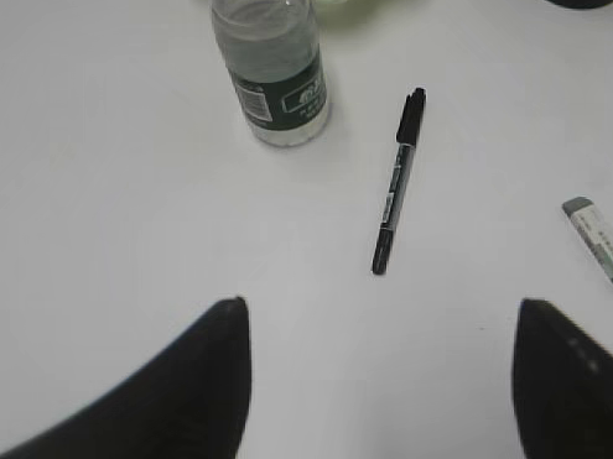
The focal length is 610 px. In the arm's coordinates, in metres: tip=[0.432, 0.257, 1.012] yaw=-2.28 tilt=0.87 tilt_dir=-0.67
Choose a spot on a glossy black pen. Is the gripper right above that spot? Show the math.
Glossy black pen: pixel (414, 103)
Spot straight below the gripper: (387, 454)
Error right in the image ≈ 0.019 m
Error up in the image ≈ 0.223 m
Image right, in the arm's axes = (cos(yaw), sin(yaw)) = (cos(-2.28), sin(-2.28)) = (-0.651, -0.759)
Image up, in the arm's axes = (-sin(yaw), cos(yaw)) = (0.759, -0.651)
Move = error right × image right + error up × image up = 0.019 × (-0.651, -0.759) + 0.223 × (0.759, -0.651) = (0.157, -0.160) m
Target = tip + move = (0.432, 0.257) + (0.157, -0.160) = (0.589, 0.097) m
Distance to move = √(0.157² + (-0.160)²) = 0.224 m
Lined up (within 0.02 m)? 0.224 ≥ 0.02, so no
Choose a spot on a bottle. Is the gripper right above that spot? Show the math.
Bottle: pixel (263, 12)
Spot straight below the gripper: (387, 454)
Error right in the image ≈ -0.065 m
Error up in the image ≈ 0.203 m
Image right, in the arm's axes = (cos(yaw), sin(yaw)) = (cos(-2.28), sin(-2.28)) = (-0.651, -0.759)
Image up, in the arm's axes = (-sin(yaw), cos(yaw)) = (0.759, -0.651)
Move = error right × image right + error up × image up = -0.065 × (-0.651, -0.759) + 0.203 × (0.759, -0.651) = (0.196, -0.083) m
Target = tip + move = (0.432, 0.257) + (0.196, -0.083) = (0.628, 0.174) m
Distance to move = √(0.196² + (-0.083)²) = 0.213 m
Lined up (within 0.02 m)? 0.213 ≥ 0.02, so no
